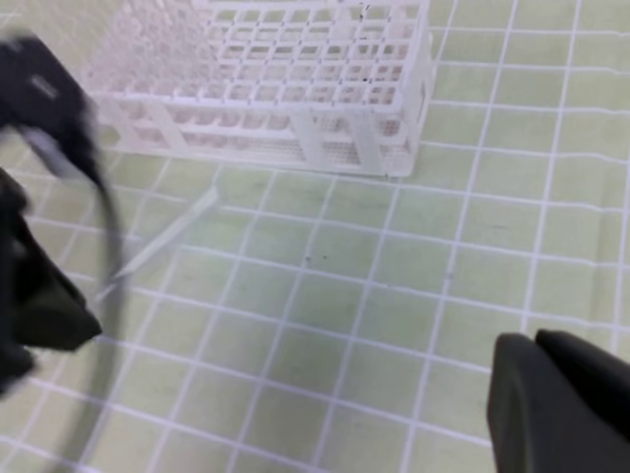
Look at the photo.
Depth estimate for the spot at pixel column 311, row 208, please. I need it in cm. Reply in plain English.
The depth is 42.4 cm.

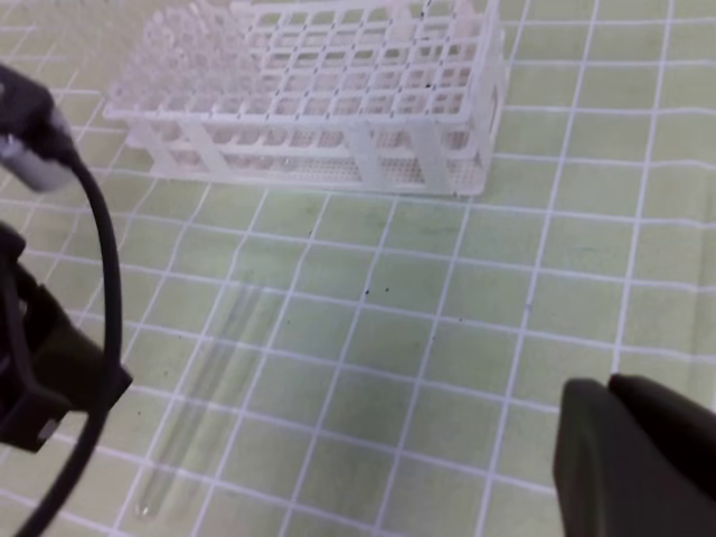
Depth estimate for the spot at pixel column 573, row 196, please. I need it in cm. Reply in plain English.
The depth is 39.9 cm.

